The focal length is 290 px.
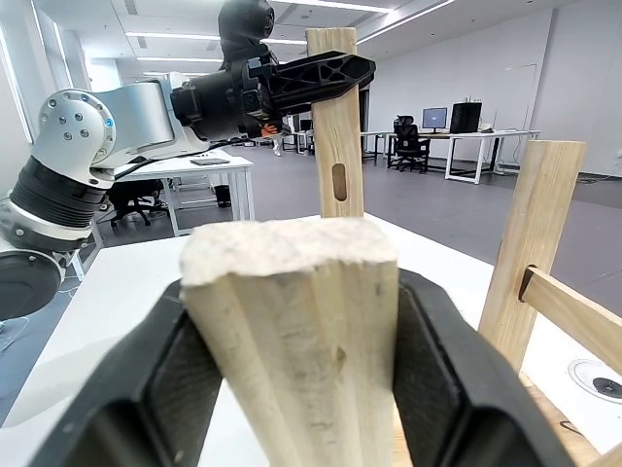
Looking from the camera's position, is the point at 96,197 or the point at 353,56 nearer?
the point at 353,56

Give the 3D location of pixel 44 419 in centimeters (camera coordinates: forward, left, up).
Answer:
(27.9, 25.6, -16.3)

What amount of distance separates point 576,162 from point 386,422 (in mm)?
201

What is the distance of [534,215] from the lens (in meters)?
0.191

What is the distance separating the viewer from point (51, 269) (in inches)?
10.41

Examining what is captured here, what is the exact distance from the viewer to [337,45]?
0.212 m

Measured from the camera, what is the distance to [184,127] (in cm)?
23.1

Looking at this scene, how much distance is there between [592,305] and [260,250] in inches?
7.49

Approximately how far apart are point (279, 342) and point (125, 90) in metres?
0.242

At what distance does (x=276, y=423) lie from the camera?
0.262ft

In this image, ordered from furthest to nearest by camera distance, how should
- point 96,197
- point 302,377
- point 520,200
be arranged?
1. point 96,197
2. point 520,200
3. point 302,377

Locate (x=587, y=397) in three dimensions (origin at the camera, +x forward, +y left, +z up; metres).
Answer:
(0.280, -0.268, -0.141)

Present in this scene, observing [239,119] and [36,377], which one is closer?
[239,119]

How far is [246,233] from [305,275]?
19mm

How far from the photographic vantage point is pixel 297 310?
6.4cm

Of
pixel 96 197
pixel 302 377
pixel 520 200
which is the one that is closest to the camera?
pixel 302 377

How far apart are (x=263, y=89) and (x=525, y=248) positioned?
0.687 ft

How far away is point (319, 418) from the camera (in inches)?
3.08

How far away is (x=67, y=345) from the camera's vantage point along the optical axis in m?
0.381

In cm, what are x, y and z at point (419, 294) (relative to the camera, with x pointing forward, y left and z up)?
(6.7, -2.5, -1.0)

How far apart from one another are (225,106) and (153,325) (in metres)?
0.205

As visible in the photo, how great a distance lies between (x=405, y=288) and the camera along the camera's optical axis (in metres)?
0.069
